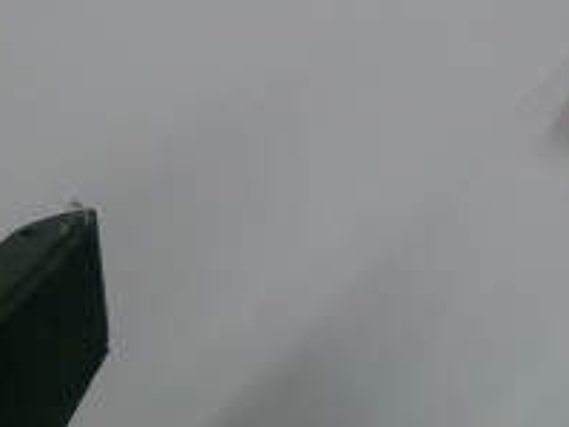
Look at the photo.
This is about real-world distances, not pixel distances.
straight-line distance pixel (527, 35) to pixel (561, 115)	0.038 meters.
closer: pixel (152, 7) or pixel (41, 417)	Pixel (41, 417).
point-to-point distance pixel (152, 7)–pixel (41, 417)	0.188 meters.
